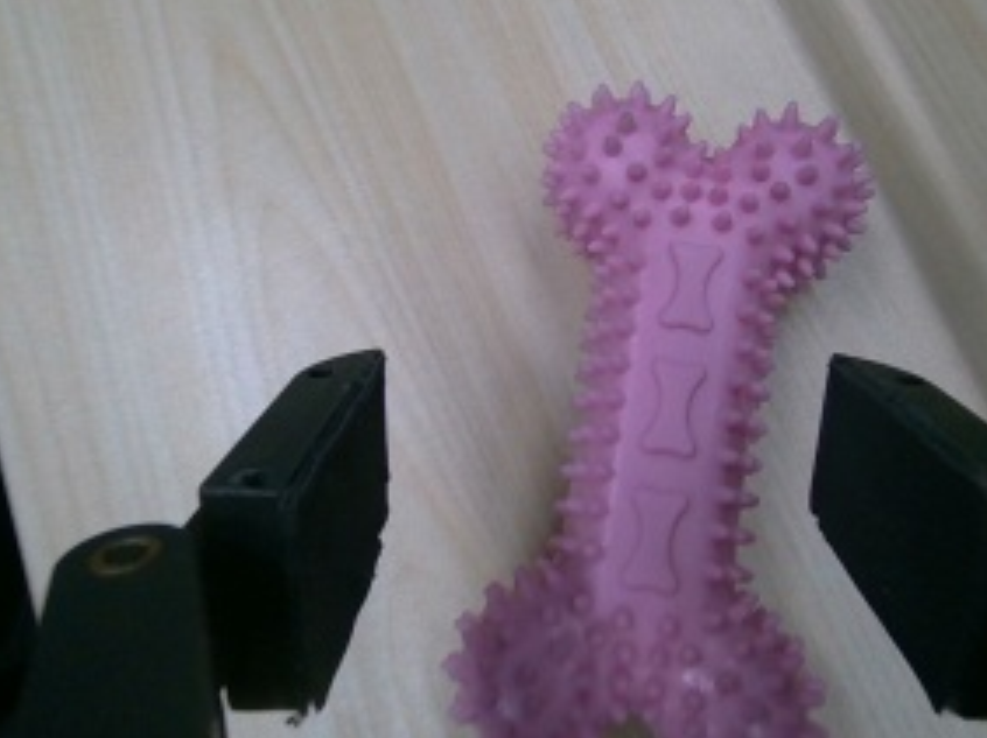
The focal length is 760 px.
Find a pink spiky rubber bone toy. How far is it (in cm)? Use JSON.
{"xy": [628, 631], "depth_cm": 11.4}
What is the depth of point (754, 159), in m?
0.132
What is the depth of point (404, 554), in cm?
14.6
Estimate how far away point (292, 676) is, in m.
0.070
